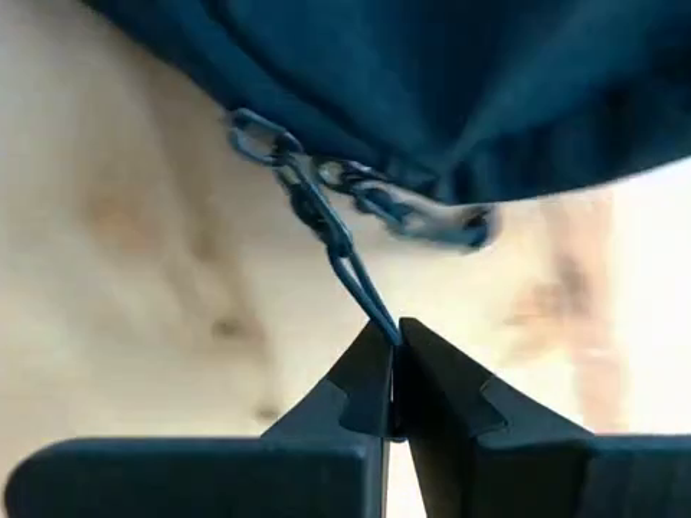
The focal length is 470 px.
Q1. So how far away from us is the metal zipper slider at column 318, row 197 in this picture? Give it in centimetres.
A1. 11.3

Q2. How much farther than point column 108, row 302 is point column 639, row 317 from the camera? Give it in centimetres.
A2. 4.9

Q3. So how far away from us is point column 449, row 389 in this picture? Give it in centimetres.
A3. 7.0

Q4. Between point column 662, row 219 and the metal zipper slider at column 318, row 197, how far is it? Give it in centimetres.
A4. 11.8

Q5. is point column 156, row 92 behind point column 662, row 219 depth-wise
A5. No

